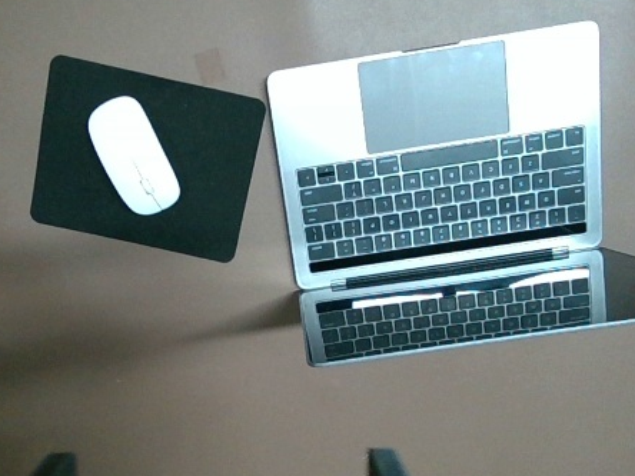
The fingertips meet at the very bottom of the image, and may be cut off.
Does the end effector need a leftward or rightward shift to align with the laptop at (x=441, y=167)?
To reach the laptop at (x=441, y=167), the hand has to go right.
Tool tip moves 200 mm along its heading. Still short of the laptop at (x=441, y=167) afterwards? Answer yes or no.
yes
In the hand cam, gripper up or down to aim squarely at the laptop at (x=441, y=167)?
The gripper, to aim squarely at the laptop at (x=441, y=167), must move in the image up.
